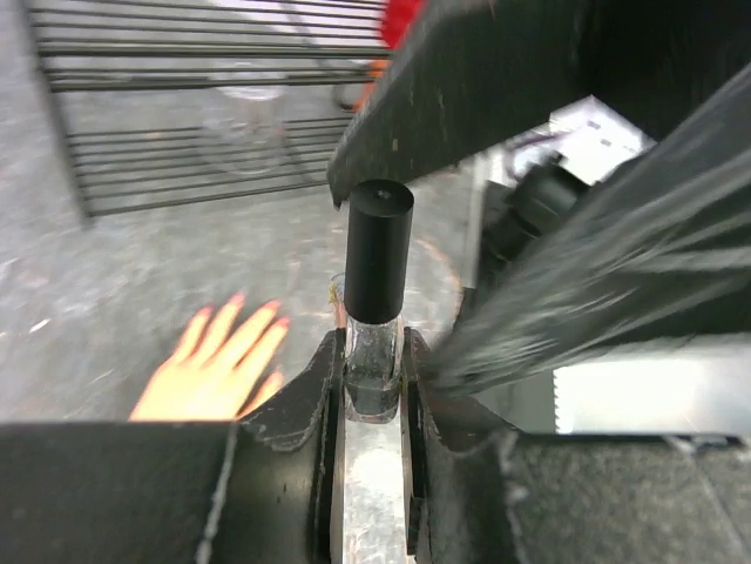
1. So how long's the black cylindrical cap? Report lengths in cm. Tell me briefly.
At its longest, the black cylindrical cap measures roughly 3.6 cm.
2. Range to the black cylindrical cap? Report lengths in cm. Tell me briefly.
The distance between the lens and the black cylindrical cap is 10.0 cm.
3. I need the width of the black cylindrical cap. Report lengths in cm. Tell me briefly.
The breadth of the black cylindrical cap is about 1.4 cm.
